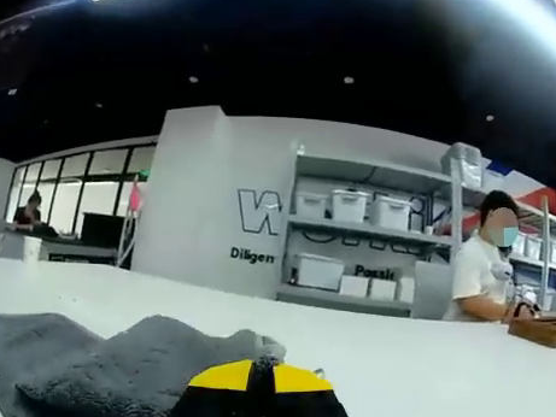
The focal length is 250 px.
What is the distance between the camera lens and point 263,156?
2860mm

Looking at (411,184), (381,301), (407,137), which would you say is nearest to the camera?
(381,301)

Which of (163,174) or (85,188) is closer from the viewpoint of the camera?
(163,174)

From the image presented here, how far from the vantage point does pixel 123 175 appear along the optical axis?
367.0 cm

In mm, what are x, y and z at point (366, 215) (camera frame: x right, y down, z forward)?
(841, 45, 2347)

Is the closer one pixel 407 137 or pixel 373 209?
pixel 373 209

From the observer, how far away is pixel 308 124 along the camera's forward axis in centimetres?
291.1

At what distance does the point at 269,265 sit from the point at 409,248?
1.507 metres

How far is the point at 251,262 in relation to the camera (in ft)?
8.522

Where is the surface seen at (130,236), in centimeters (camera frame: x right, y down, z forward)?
(-166.7, 28.1, 255.7)

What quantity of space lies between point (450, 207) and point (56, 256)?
4174mm

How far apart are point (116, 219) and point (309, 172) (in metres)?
2.890

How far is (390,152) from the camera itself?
8.936 ft

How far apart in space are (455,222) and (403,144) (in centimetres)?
127.7

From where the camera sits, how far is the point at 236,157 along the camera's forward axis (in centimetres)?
287.5

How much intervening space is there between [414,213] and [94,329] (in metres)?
2.873

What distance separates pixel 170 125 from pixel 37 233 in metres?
2.058

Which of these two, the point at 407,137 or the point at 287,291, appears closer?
the point at 287,291

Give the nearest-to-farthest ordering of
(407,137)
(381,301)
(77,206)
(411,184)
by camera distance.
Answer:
(381,301)
(411,184)
(407,137)
(77,206)

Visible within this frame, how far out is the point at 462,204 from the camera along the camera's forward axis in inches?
87.56

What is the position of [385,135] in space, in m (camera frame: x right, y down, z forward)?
(1.281, -0.898, 2.788)

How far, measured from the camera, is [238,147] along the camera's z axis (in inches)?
114.35

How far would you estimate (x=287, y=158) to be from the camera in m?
2.827
